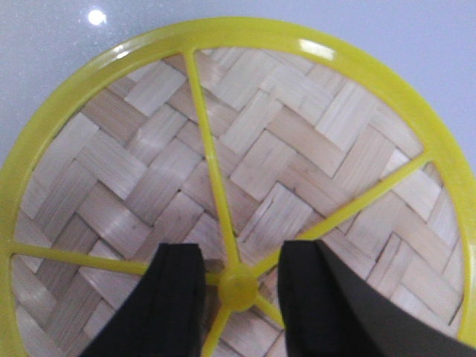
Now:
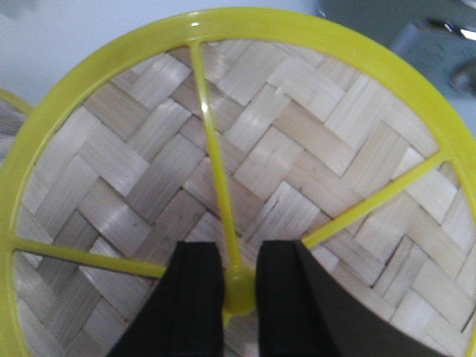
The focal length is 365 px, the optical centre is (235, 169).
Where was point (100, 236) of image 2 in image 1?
moved
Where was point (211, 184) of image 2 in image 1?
moved
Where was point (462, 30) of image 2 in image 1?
out of view
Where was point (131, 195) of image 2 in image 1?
moved
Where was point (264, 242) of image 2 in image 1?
moved
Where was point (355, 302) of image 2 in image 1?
on the gripper
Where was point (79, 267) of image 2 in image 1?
moved
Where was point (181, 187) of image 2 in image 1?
moved
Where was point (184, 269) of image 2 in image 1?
on the gripper
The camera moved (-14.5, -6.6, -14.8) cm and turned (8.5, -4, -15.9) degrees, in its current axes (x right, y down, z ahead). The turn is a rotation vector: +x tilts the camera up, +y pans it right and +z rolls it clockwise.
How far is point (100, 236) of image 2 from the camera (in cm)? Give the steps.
In image 1: it moved, so can't triangulate
Depth ≈ 13.1 cm
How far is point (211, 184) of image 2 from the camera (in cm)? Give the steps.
In image 1: it moved, so can't triangulate
Depth ≈ 13.2 cm
